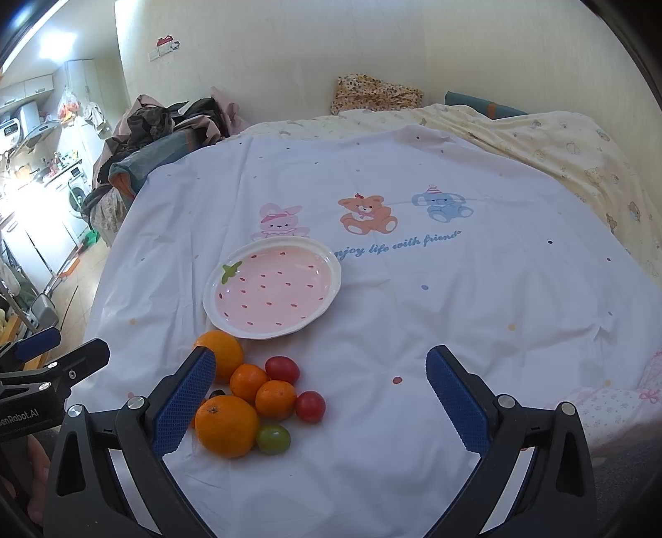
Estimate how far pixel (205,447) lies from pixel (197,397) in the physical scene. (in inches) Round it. Looks like 6 in.
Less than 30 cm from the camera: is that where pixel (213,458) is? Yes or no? Yes.
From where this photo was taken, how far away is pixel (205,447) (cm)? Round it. I'd say 17 cm.
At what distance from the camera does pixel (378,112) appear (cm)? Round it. Approximately 112 cm.
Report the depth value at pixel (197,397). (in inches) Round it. I'd say 3 in.
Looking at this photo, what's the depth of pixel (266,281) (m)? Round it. The depth is 0.38 m.
